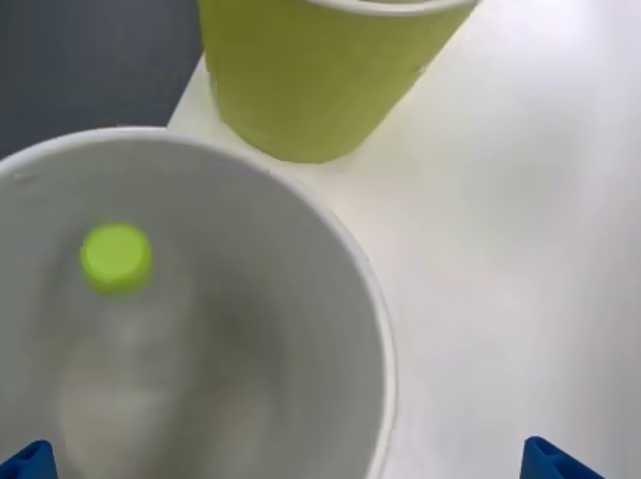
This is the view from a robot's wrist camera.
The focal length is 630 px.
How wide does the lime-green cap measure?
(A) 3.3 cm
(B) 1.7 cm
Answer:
A
